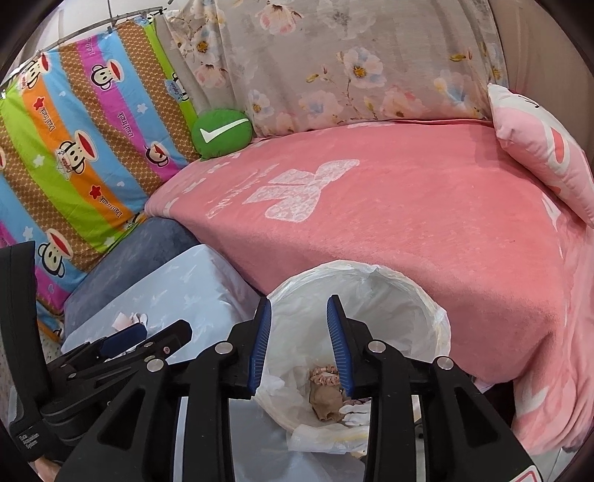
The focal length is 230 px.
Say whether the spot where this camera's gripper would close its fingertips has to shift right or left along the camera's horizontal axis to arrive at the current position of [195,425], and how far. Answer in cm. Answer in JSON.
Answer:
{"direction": "left", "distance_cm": 3.0}

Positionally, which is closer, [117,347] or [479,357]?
[117,347]

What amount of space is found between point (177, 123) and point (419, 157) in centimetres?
119.5

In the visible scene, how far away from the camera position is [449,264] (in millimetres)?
248

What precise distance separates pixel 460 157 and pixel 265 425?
62.0 cm

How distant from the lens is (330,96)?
30.74 inches

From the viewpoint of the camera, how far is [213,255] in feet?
1.74

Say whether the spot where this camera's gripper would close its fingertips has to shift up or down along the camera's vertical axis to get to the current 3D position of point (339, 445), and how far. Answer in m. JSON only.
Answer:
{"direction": "down", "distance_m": 0.150}

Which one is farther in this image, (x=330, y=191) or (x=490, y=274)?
(x=330, y=191)

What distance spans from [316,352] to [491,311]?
1.065 feet

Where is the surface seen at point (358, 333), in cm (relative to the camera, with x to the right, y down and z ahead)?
(2.6, 3.6, 9.3)

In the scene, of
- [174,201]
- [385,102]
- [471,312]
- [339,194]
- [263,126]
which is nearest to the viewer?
[471,312]

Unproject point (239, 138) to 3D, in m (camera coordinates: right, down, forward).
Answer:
(-0.321, -0.600, 1.119)

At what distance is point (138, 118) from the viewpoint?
799 mm

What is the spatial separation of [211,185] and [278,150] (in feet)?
0.95

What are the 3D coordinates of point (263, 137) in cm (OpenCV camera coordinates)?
(-19.8, -62.8, 117.3)

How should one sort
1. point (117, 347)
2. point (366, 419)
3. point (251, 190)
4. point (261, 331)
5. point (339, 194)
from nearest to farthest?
point (261, 331) < point (117, 347) < point (366, 419) < point (339, 194) < point (251, 190)

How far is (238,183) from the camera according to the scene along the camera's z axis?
685mm

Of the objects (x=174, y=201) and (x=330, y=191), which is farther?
(x=174, y=201)

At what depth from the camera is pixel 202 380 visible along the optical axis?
0.207ft

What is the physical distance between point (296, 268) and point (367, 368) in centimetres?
35.7

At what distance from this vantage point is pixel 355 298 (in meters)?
0.36

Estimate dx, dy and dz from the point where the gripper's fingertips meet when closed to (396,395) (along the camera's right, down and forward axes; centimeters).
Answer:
(2.9, 0.9, -7.3)

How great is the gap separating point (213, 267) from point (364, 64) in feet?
2.69

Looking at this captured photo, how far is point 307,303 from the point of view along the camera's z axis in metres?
0.37

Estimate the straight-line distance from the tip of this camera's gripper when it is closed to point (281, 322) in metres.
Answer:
0.23

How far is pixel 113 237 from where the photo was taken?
86.9 centimetres
